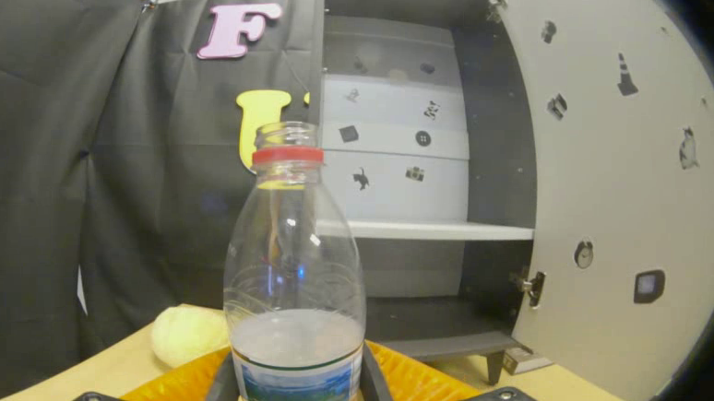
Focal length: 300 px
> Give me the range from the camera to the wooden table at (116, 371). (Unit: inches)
13.2 in.
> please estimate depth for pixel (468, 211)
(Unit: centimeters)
73.8 cm.
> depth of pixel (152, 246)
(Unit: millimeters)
753 mm.
